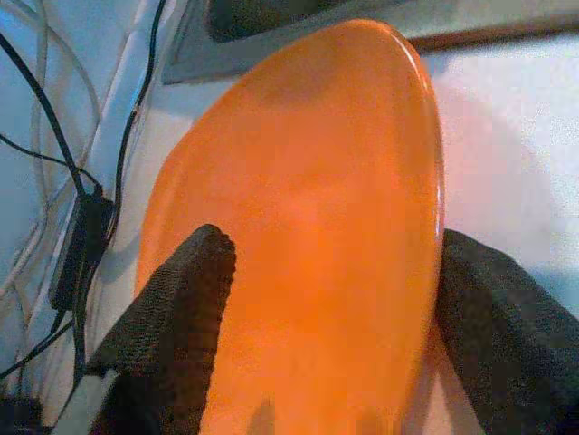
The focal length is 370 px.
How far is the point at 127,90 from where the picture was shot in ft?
1.421

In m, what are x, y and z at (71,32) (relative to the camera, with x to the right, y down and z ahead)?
(-0.237, -0.201, 0.390)

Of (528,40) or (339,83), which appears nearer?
(528,40)

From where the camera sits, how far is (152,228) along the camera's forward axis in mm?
256

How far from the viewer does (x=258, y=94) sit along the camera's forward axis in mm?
195

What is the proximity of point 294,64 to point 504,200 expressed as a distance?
0.110m

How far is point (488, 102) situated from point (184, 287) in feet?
0.316

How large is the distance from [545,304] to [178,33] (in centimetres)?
42.3

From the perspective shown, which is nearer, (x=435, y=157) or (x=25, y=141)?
(x=435, y=157)

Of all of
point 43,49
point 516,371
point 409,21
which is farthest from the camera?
point 43,49

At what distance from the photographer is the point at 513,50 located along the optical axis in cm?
10.3

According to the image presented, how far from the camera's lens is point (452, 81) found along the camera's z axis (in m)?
0.114

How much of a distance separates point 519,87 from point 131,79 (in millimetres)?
438

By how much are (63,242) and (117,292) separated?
0.472ft

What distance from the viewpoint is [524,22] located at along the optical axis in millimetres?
101

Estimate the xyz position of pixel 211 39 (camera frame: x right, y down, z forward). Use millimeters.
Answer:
(-72, -161, 328)

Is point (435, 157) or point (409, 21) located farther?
point (409, 21)

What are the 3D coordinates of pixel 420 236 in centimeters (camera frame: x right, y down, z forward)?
(3.1, 0.4, 8.6)

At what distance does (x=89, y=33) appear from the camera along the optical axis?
0.402 metres

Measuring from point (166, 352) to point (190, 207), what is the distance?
17.0 cm

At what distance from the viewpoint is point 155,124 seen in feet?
1.236

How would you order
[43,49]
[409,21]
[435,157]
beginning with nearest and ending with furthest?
[435,157] → [409,21] → [43,49]

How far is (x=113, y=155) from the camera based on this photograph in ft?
1.439
